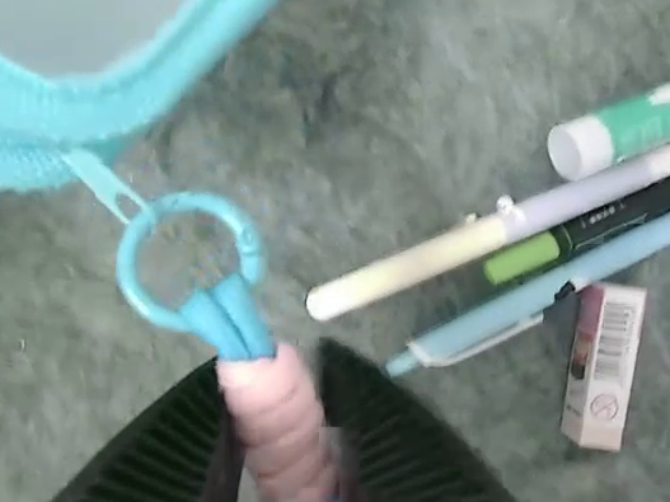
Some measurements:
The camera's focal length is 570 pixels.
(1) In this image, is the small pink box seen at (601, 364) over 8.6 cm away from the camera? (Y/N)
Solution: Y
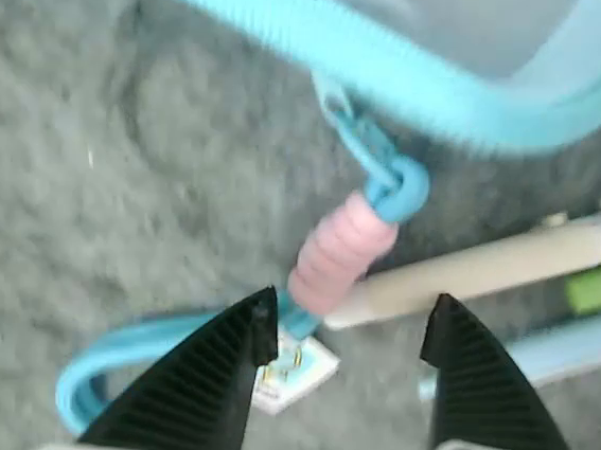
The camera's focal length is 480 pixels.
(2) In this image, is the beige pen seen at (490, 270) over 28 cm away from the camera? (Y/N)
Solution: N
